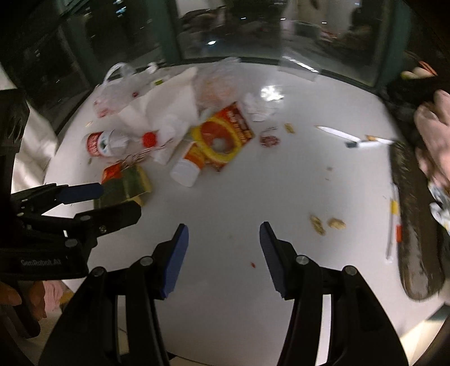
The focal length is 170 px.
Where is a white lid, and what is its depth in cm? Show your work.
Pixel: (185, 172)
Edges: (174, 165), (196, 179)
Size in the image = sqrt((196 - 174)**2 + (179 - 165)**2) = 26 px
True size ~ 4.1 cm
Depth = focal length * true size / size in the image = 170 * 4.1 / 26 = 26.8 cm
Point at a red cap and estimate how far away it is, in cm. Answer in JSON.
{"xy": [149, 139], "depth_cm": 30.1}
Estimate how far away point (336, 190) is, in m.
0.25
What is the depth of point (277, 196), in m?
0.26
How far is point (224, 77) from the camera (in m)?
0.26
